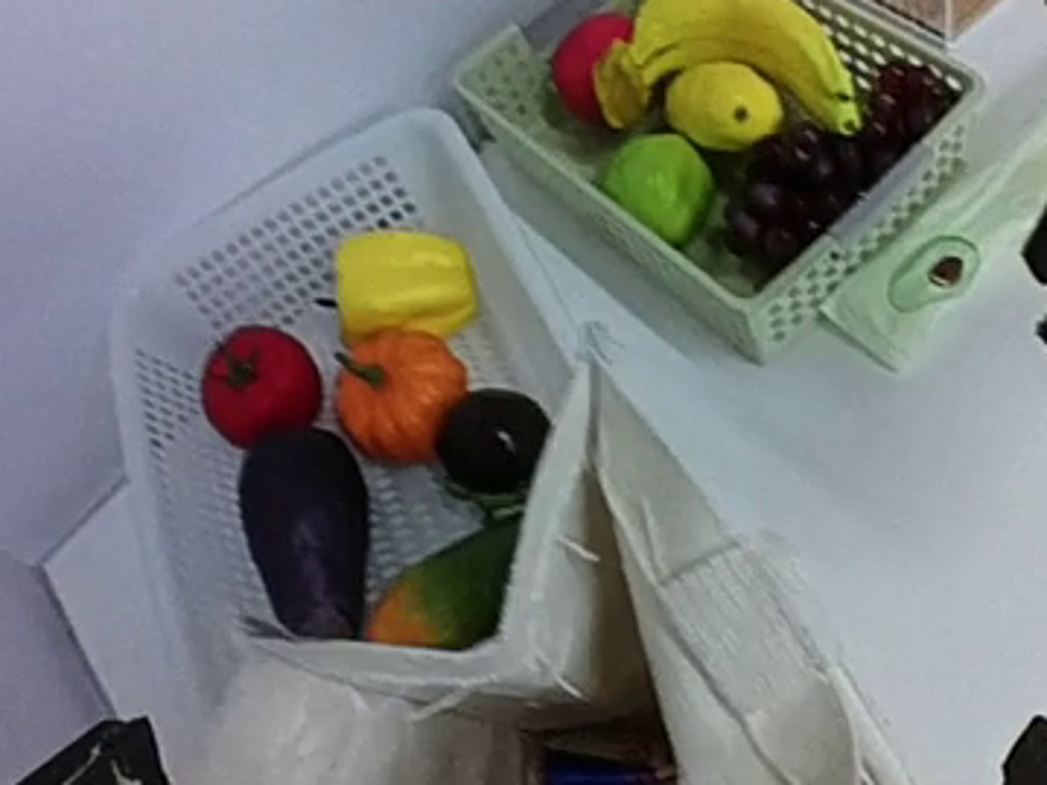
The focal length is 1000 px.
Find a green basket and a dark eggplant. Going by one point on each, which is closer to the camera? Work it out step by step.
Green basket: at (506, 86), depth ~ 68.5 cm
Dark eggplant: at (491, 436), depth ~ 52.3 cm
Comparison: 52.3 < 68.5
Closer to the camera: dark eggplant
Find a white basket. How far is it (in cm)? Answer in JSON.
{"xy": [252, 261], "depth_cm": 63.6}
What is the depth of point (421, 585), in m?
0.49
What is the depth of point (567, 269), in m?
0.65
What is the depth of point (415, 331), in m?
0.59
